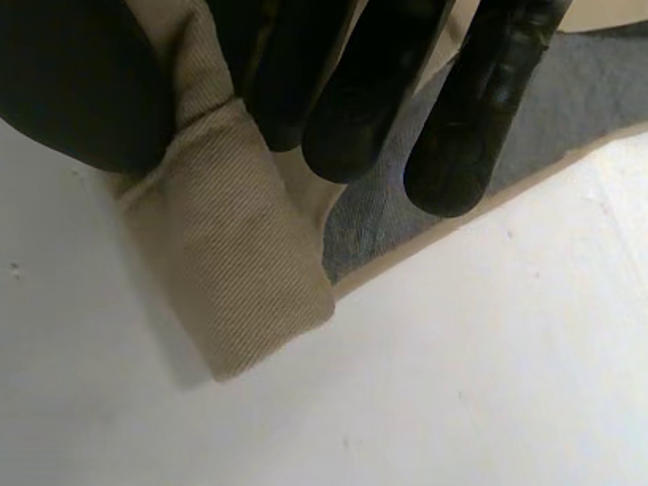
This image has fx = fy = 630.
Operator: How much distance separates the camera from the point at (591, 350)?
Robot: Around 8.0 in.
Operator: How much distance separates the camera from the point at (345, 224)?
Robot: Around 6.1 in.
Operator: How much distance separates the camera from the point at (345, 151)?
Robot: Around 4.6 in.
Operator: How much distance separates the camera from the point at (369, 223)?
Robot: Around 6.3 in.
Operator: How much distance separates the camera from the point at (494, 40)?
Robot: Around 4.5 in.
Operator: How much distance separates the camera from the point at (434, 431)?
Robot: Around 6.4 in.
